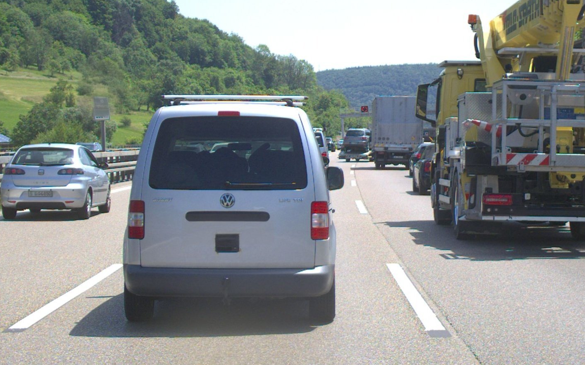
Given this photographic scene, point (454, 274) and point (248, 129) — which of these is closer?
point (248, 129)

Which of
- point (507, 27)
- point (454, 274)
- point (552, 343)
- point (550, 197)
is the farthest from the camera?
point (507, 27)

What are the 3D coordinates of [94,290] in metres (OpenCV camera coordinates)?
(-2.00, 1.08, 14.33)

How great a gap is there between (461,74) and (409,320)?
13.6 m

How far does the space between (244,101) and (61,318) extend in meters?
2.45

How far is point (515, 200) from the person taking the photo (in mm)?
18597

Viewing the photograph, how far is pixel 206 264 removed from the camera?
425 inches

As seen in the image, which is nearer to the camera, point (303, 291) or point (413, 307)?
point (303, 291)

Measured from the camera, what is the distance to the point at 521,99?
20657mm

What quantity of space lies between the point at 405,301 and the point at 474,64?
12426 mm

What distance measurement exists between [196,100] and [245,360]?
2.76 metres

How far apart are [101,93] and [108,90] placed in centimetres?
29

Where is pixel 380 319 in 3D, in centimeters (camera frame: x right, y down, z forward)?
(74, 116, 1199)

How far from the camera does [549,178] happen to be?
2091cm

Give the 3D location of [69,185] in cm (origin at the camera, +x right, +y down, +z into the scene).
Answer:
(-410, 5, 2606)

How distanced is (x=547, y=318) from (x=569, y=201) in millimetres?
8357

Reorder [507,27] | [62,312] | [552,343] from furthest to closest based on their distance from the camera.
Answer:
[507,27] → [62,312] → [552,343]

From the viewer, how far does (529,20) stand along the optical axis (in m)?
21.9

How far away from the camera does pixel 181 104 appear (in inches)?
493

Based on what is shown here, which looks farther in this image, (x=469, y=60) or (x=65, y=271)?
(x=469, y=60)

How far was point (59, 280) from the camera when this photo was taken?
15338mm

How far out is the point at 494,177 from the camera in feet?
66.2

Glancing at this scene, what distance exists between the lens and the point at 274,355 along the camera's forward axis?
10.1m
